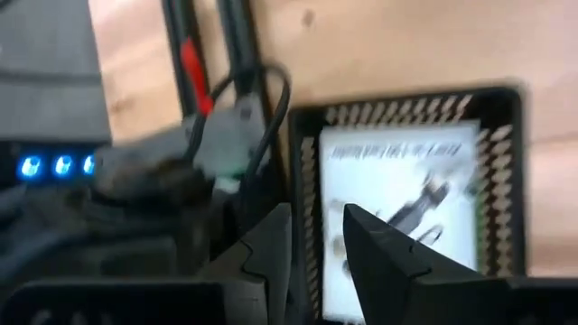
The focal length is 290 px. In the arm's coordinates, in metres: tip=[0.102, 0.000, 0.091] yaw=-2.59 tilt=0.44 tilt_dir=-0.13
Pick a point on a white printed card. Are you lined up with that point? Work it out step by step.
White printed card: pixel (388, 181)
Where the gripper would land: (357, 181)
Error right in the picture ~ 0.022 m
Error up in the picture ~ 0.001 m
Picture right, in the arm's axes = (cos(yaw), sin(yaw)) = (cos(-2.59), sin(-2.59)) = (-0.852, -0.524)
Picture up, in the arm's axes = (-sin(yaw), cos(yaw)) = (0.524, -0.852)
Move = error right * picture right + error up * picture up = 0.022 * (-0.852, -0.524) + 0.001 * (0.524, -0.852) = (-0.018, -0.012) m
Goal = tip + move = (0.102, 0.000) + (-0.018, -0.012) = (0.084, -0.012) m
Length of the move = sqrt((-0.018)**2 + (-0.012)**2) = 0.022 m
Lined up (within 0.02 m)? 0.022 >= 0.02, so no
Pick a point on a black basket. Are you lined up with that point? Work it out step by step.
Black basket: pixel (493, 181)
Where the gripper would land: (357, 181)
Error right in the picture ~ 0.086 m
Error up in the picture ~ 0.004 m
Picture right, in the arm's axes = (cos(yaw), sin(yaw)) = (cos(-2.59), sin(-2.59)) = (-0.852, -0.524)
Picture up, in the arm's axes = (-sin(yaw), cos(yaw)) = (0.524, -0.852)
Move = error right * picture right + error up * picture up = 0.086 * (-0.852, -0.524) + 0.004 * (0.524, -0.852) = (-0.071, -0.048) m
Goal = tip + move = (0.102, 0.000) + (-0.071, -0.048) = (0.031, -0.048) m
Length of the move = sqrt((-0.071)**2 + (-0.048)**2) = 0.086 m
Lined up (within 0.02 m)? 0.086 >= 0.02, so no
